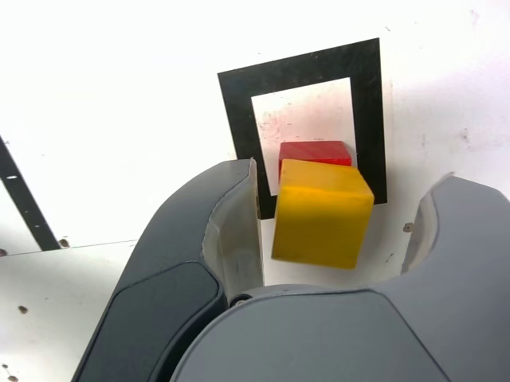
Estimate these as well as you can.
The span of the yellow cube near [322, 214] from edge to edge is 4.0 cm.
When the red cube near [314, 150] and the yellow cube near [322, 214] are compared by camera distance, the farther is the red cube.
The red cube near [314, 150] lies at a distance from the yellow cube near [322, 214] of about 6.1 cm.
